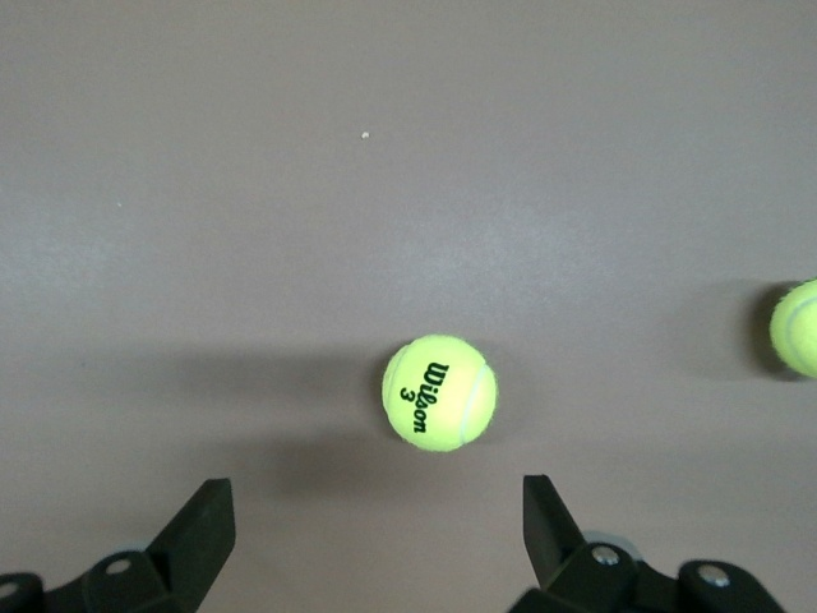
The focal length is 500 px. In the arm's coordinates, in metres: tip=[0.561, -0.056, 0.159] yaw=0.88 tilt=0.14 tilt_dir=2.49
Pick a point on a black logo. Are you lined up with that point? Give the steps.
Black logo: at (421, 399)
Going straight down, the gripper lands at: (392, 419)
Error right in the picture ≈ 0.017 m
Error up in the picture ≈ 0.013 m
Picture right, in the arm's axes = (cos(yaw), sin(yaw)) = (cos(0.88), sin(0.88)) = (0.637, 0.771)
Picture up, in the arm's axes = (-sin(yaw), cos(yaw)) = (-0.771, 0.637)
Move = error right × picture right + error up × picture up = 0.017 × (0.637, 0.771) + 0.013 × (-0.771, 0.637) = (0.001, 0.021) m
Goal = tip + move = (0.561, -0.056) + (0.001, 0.021) = (0.562, -0.035) m
Length of the move = √(0.001² + 0.021²) = 0.021 m
Lined up (within 0.02 m)? 0.021 ≥ 0.02, so no
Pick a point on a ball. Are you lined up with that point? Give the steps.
Ball: at (438, 379)
Going straight down, the gripper lands at: (392, 419)
Error right in the picture ≈ 0.027 m
Error up in the picture ≈ 0.022 m
Picture right, in the arm's axes = (cos(yaw), sin(yaw)) = (cos(0.88), sin(0.88)) = (0.637, 0.771)
Picture up, in the arm's axes = (-sin(yaw), cos(yaw)) = (-0.771, 0.637)
Move = error right × picture right + error up × picture up = 0.027 × (0.637, 0.771) + 0.022 × (-0.771, 0.637) = (0.000, 0.035) m
Goal = tip + move = (0.561, -0.056) + (0.000, 0.035) = (0.561, -0.021) m
Length of the move = √(0.000² + 0.035²) = 0.035 m
Lined up (within 0.02 m)? 0.035 ≥ 0.02, so no
